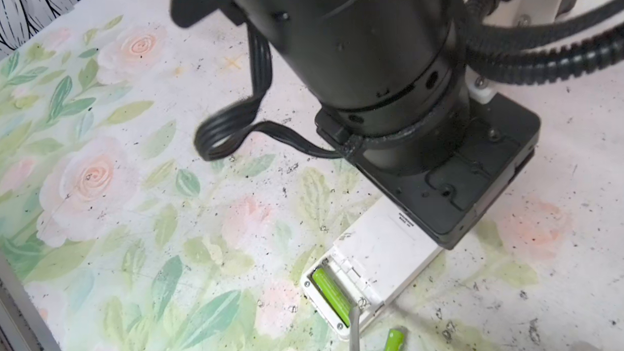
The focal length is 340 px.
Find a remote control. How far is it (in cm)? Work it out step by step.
Position in the image: (378, 258)
Opposite edges: (335, 240), (396, 298)
Size in pixels = √((396 - 335)² + (298 - 240)²) = 84 px
True size ≈ 5.5 cm
Distance from the camera = focal length · true size / size in pixels = 340 · 5.5 / 84 = 22.3 cm
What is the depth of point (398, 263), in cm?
22.6
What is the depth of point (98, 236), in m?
0.303
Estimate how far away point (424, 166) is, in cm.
15.6
